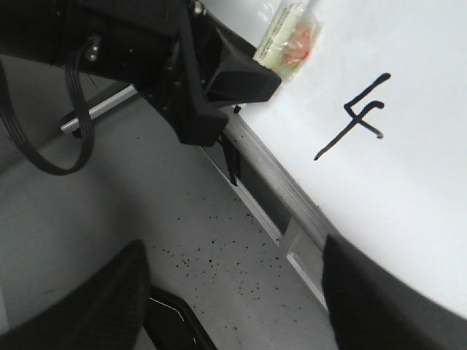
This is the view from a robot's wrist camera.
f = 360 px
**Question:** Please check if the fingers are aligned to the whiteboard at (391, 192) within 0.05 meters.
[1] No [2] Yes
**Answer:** 1

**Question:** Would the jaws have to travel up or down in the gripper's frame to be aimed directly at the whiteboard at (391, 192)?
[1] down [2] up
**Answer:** 1

